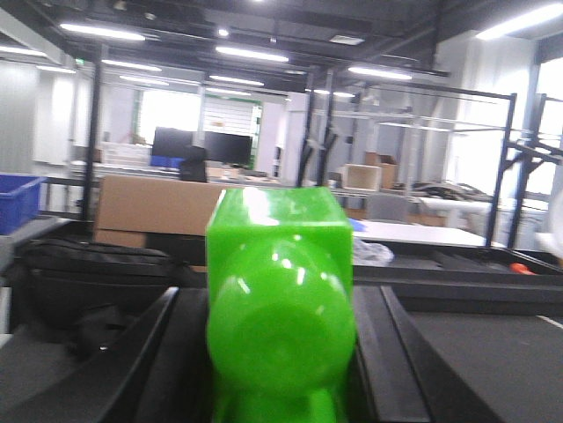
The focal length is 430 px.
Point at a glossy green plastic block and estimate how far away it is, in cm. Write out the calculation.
Pixel: (280, 256)
Opposite edges: (208, 305), (351, 304)
Apparent size = sqrt((351 - 208)^2 + (305 - 304)^2) = 143 px
Actual size ≈ 2.9 cm
Depth = focal length * actual size / apparent size = 430 * 2.9 / 143 = 8.7 cm
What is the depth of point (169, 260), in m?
0.89
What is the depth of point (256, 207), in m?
0.10
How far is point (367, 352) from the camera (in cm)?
8.6
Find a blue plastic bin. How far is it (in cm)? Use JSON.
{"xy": [16, 201], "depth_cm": 148.4}
